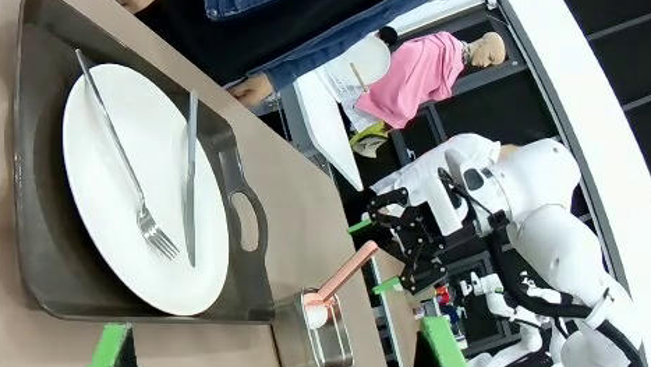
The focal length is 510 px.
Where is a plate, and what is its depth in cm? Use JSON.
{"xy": [151, 126], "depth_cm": 51.4}
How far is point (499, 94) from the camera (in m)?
4.354
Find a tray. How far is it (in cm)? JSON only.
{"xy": [67, 276], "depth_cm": 34.9}
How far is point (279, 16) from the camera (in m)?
0.732
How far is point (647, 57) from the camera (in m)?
3.442
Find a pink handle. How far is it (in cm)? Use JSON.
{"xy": [371, 247], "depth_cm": 69.1}
